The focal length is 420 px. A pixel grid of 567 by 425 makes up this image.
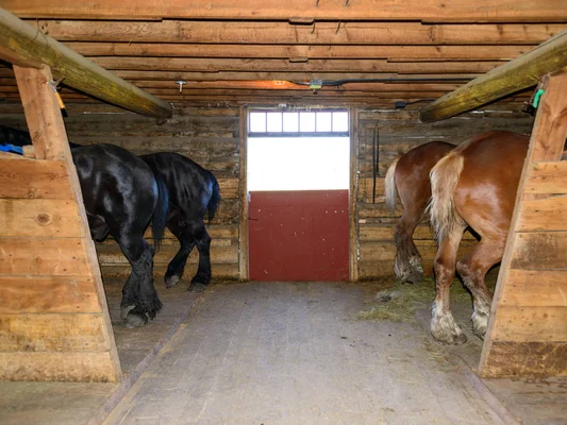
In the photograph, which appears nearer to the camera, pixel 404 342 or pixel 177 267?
pixel 404 342

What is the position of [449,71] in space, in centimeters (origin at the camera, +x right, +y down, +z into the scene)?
(162, -137, 404)

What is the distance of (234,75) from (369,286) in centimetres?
352

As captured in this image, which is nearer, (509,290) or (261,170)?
(509,290)

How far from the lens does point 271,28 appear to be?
10.4 feet

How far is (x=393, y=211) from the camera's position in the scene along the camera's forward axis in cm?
622

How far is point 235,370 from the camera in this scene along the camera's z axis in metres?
3.22

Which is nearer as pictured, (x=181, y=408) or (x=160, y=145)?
(x=181, y=408)

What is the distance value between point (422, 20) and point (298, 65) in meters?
1.50

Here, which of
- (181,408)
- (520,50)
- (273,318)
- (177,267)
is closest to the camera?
(181,408)

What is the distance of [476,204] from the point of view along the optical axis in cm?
347

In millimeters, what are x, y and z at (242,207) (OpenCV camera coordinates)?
(-634, -73, 6443)

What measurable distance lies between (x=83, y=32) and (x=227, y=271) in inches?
163

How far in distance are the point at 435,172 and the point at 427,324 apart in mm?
1554

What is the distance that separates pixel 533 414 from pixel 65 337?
299 centimetres

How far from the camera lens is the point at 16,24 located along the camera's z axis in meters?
2.59

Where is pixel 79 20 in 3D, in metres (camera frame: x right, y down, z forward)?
(-1.44, -1.36, 3.00)

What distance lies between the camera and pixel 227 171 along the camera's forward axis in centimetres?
648

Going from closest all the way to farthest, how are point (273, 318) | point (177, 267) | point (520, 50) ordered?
point (520, 50), point (273, 318), point (177, 267)

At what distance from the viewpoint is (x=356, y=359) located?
340cm

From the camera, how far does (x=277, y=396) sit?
2789 millimetres

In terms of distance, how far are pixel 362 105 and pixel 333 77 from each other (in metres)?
1.91

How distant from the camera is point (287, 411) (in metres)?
2.60
